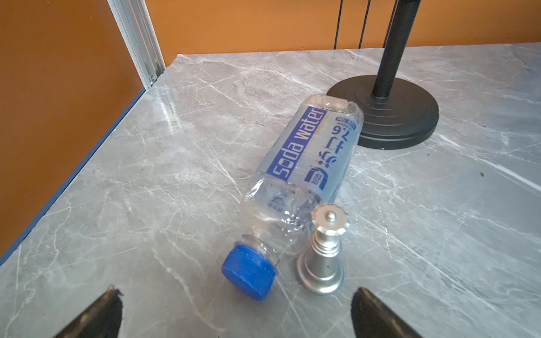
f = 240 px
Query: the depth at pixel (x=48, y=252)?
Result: Approximately 18.7 centimeters.
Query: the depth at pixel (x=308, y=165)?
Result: Approximately 17.0 centimeters.
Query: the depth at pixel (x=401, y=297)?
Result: Approximately 16.8 centimeters.
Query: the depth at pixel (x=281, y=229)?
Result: Approximately 15.2 centimeters.
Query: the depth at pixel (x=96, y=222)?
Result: Approximately 20.6 centimeters.
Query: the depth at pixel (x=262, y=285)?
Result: Approximately 14.2 centimeters.
